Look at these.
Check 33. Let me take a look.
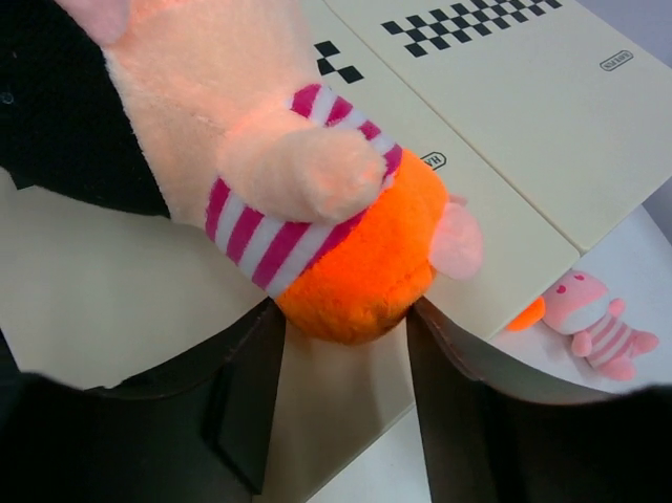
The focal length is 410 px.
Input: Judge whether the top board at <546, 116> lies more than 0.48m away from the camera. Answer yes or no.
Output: no
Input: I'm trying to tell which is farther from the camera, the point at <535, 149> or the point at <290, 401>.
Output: The farther one is the point at <535, 149>.
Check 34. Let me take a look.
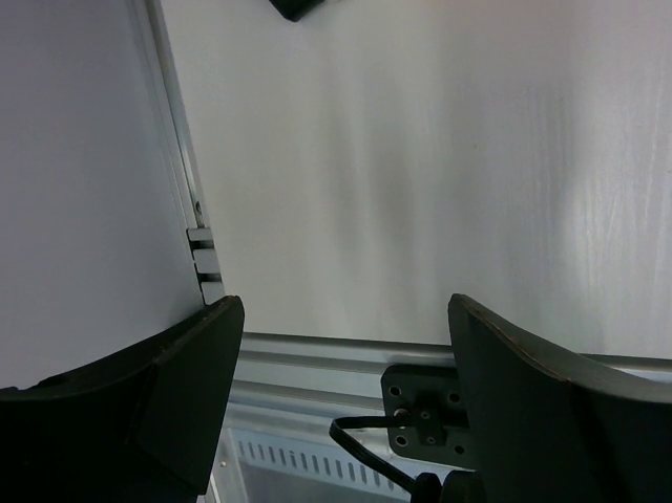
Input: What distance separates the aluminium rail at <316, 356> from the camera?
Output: Roughly 0.314m from the viewpoint.
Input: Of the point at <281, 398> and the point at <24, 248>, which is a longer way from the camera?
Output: The point at <281, 398> is further away.
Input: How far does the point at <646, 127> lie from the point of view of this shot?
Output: 0.192m from the camera.
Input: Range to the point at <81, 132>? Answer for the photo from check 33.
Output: The point at <81, 132> sits about 0.110m away.
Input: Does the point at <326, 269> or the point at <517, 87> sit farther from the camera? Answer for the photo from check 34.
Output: Farther: the point at <326, 269>
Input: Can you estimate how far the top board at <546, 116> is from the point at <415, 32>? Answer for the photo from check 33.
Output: The distance is about 0.107m.
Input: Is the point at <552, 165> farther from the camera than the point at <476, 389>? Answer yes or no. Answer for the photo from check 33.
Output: yes
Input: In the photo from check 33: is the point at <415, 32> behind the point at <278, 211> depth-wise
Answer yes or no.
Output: yes
